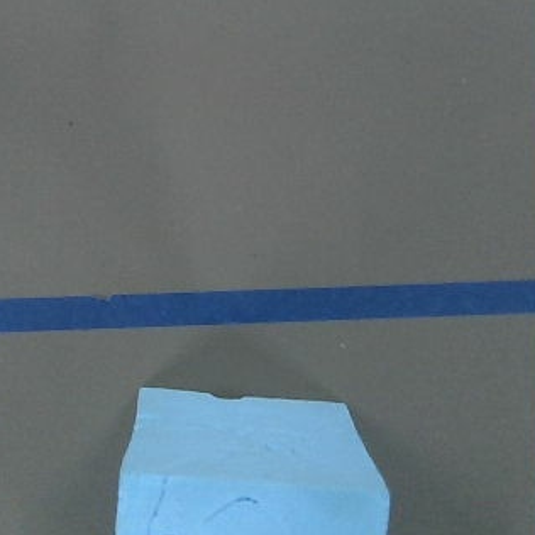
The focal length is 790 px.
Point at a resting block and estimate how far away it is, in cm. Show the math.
Position in the image: (254, 496)
Edges: (119, 496), (388, 496)
Size in the image = 388 − 119 = 269 px
True size ≈ 6.0 cm
Depth = focal length × true size / size in the image = 790 × 6.0 / 269 = 17.6 cm
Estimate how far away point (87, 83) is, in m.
0.222
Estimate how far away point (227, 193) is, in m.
0.226
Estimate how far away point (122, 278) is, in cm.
22.8
